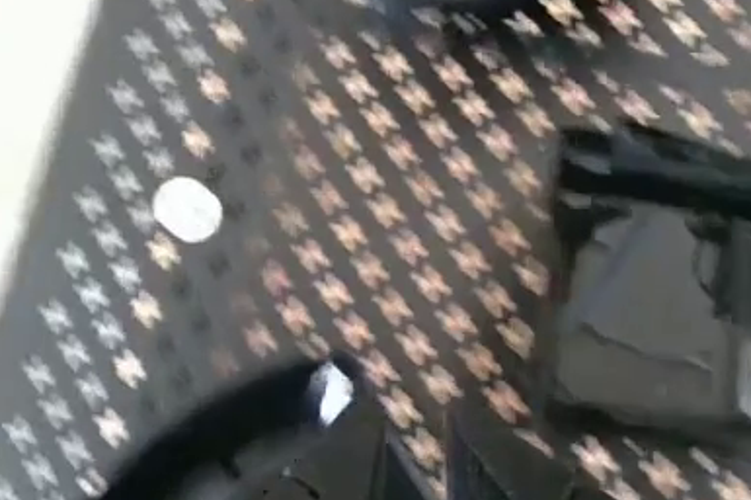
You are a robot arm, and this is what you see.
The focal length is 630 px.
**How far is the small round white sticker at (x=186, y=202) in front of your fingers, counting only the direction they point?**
7.3 centimetres

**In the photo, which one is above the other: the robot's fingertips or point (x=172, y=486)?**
the robot's fingertips

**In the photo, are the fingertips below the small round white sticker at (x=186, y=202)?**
yes

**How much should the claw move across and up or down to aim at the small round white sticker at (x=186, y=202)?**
left 5.8 centimetres and up 2.6 centimetres

